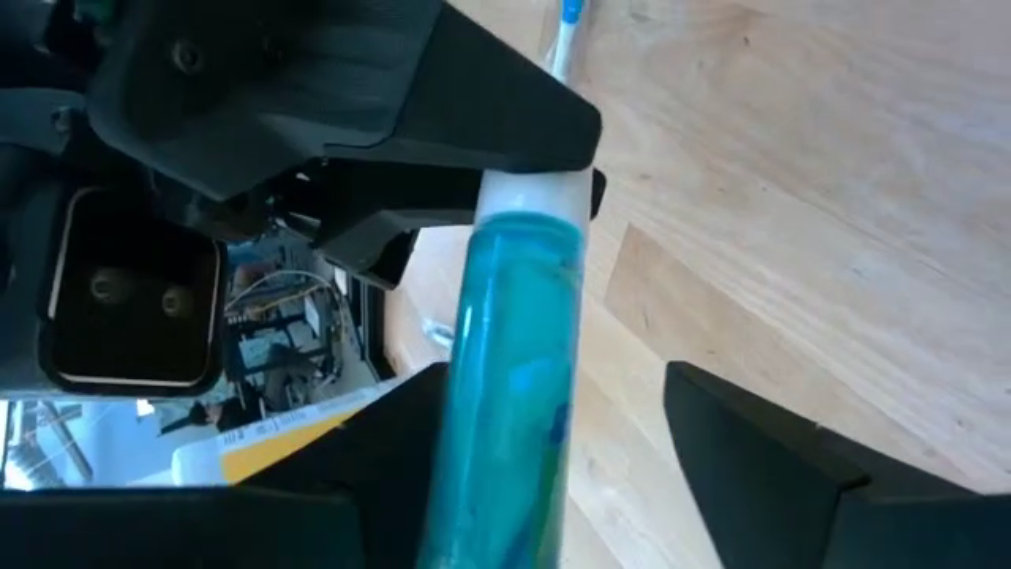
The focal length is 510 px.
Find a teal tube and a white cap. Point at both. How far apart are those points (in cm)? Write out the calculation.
Teal tube: at (496, 500), depth ~ 7.4 cm
White cap: at (553, 195), depth ~ 9.1 cm
Difference across the image ~ 4.8 cm
Depth difference = 9.1 - 7.4 = 1.7 cm
Total distance = sqrt(difference across the image**2 + depth difference**2) = sqrt(4.8**2 + 1.7**2) = 5.1 cm
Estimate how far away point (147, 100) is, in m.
0.080
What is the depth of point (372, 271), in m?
0.170
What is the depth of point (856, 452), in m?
0.067
